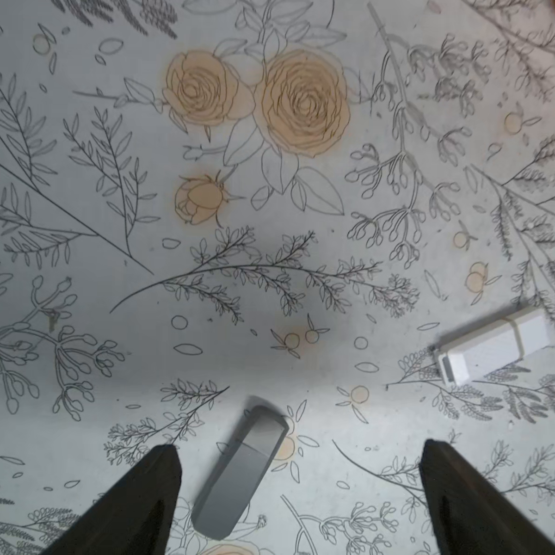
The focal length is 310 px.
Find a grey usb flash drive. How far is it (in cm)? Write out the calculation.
Pixel: (241, 467)
Opposite edges: (218, 461), (258, 484)
Apparent size = sqrt((258 - 218)^2 + (484 - 461)^2) = 46 px
Physical size ≈ 1.9 cm
Distance = focal length * physical size / apparent size = 310 * 1.9 / 46 = 12.8 cm
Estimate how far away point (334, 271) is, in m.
0.135
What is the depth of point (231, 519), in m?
0.132
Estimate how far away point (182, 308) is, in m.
0.128
